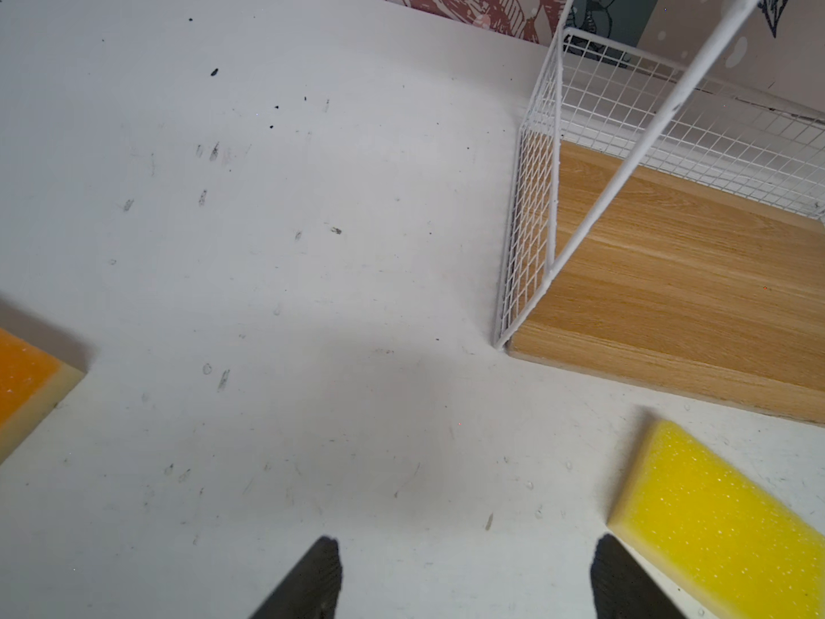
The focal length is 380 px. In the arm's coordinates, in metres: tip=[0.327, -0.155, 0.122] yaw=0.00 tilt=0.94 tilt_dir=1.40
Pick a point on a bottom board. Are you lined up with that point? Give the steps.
Bottom board: at (688, 283)
Spot straight below the gripper: (410, 545)
Gap right in the picture ~ 0.195 m
Gap up in the picture ~ 0.158 m
Picture right, in the arm's axes = (cos(yaw), sin(yaw)) = (cos(0.00), sin(0.00)) = (1.000, 0.000)
Picture up, in the arm's axes = (-sin(yaw), cos(yaw)) = (0.000, 1.000)
Move = gap right * picture right + gap up * picture up = 0.195 * (1.000, 0.000) + 0.158 * (0.000, 1.000) = (0.195, 0.158) m
Target = tip + move = (0.327, -0.155) + (0.195, 0.158) = (0.522, 0.003) m
Length of the move = sqrt(0.195**2 + 0.158**2) = 0.251 m
Lined up (within 0.02 m)? 0.251 >= 0.02, so no
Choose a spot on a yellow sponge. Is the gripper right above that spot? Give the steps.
Yellow sponge: at (729, 544)
Spot straight below the gripper: (410, 545)
Gap right in the picture ~ 0.171 m
Gap up in the picture ~ -0.002 m
Picture right, in the arm's axes = (cos(yaw), sin(yaw)) = (cos(0.00), sin(0.00)) = (1.000, 0.000)
Picture up, in the arm's axes = (-sin(yaw), cos(yaw)) = (0.000, 1.000)
Move = gap right * picture right + gap up * picture up = 0.171 * (1.000, 0.000) + (-0.002) * (0.000, 1.000) = (0.171, -0.002) m
Target = tip + move = (0.327, -0.155) + (0.171, -0.002) = (0.498, -0.157) m
Length of the move = sqrt(0.171**2 + (-0.002)**2) = 0.171 m
Lined up (within 0.02 m)? 0.171 >= 0.02, so no
